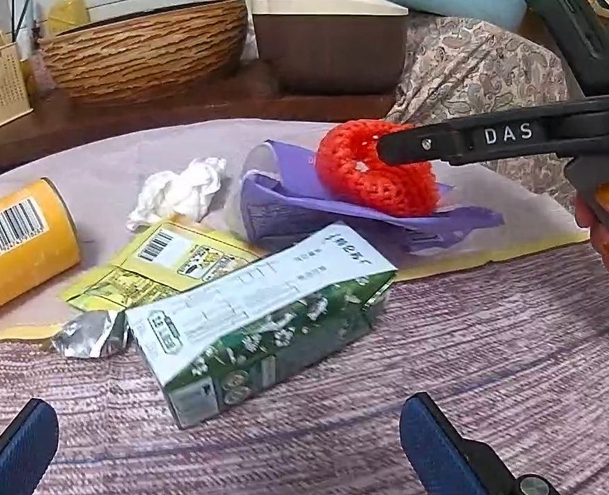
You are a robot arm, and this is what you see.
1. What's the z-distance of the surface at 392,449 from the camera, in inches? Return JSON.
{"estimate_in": 6.8}
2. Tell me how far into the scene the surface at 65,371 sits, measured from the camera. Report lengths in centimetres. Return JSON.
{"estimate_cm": 19.8}
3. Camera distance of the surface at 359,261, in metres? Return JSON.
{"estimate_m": 0.200}
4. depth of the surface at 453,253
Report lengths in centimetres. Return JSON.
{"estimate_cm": 28.7}
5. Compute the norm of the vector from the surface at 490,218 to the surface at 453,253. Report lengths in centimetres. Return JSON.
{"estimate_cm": 6.2}
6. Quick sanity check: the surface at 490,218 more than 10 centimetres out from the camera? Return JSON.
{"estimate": true}
